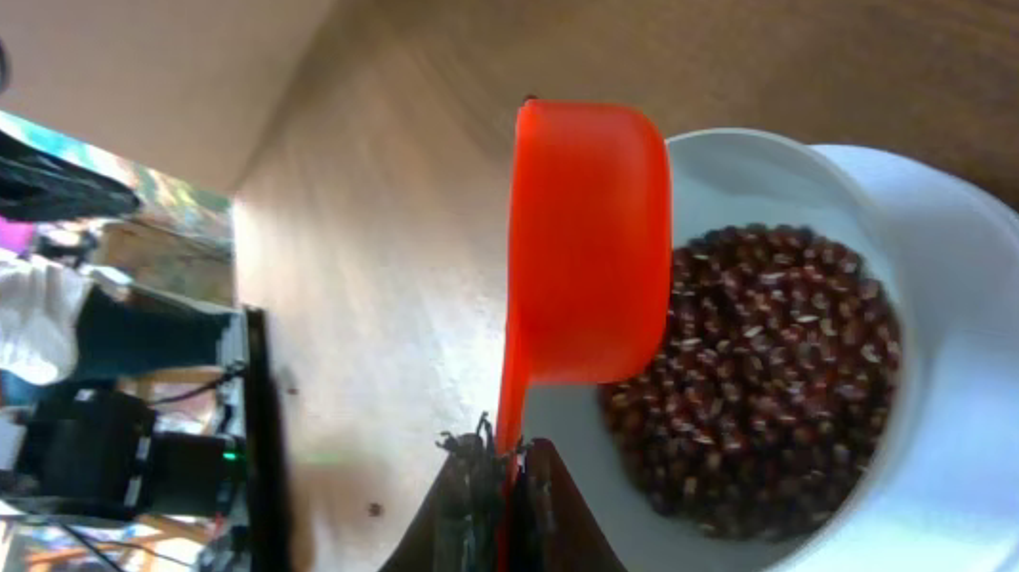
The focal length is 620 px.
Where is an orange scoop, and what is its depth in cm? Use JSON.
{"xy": [590, 164], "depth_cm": 10.2}
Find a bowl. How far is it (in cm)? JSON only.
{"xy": [747, 176], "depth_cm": 17.8}
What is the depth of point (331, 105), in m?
0.713
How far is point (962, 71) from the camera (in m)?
0.210
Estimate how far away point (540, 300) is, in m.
0.099
